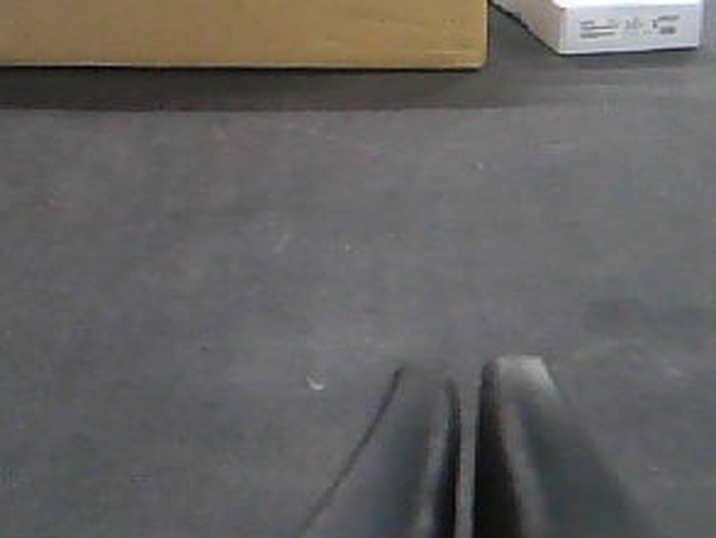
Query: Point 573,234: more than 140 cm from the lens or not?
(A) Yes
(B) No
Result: (B)
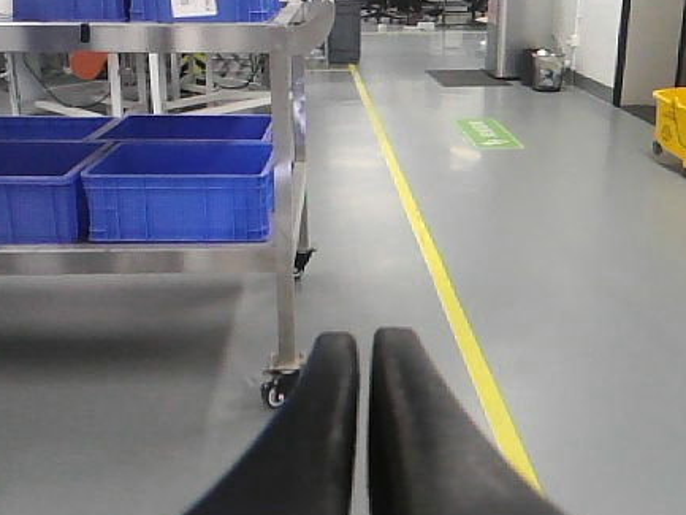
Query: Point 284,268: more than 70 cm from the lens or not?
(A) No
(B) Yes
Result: (B)
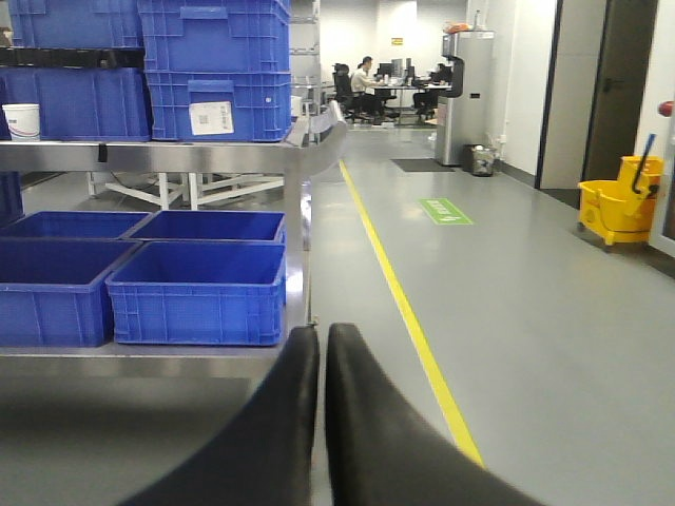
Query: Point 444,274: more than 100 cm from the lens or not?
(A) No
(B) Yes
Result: (B)
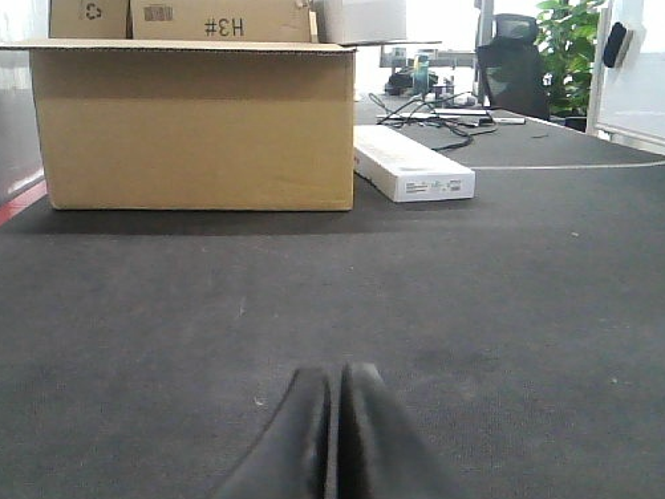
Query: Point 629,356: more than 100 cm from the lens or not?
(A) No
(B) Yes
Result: (A)
